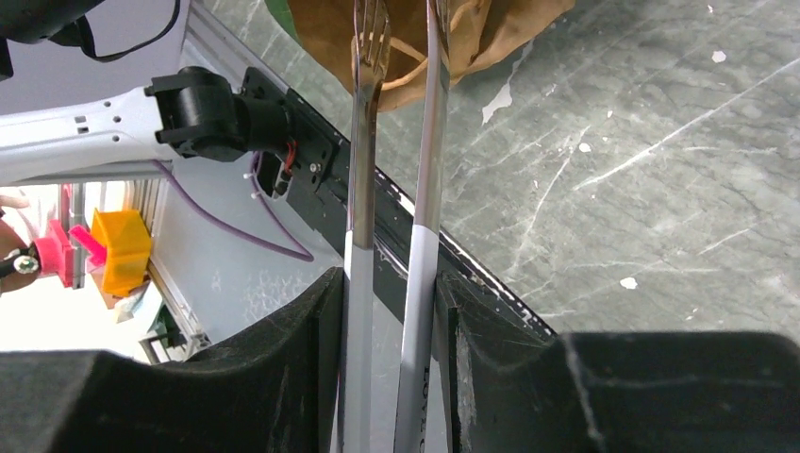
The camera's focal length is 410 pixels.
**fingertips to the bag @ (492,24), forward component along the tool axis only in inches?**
around 7.1 inches

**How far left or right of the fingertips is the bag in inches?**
2.3 inches right

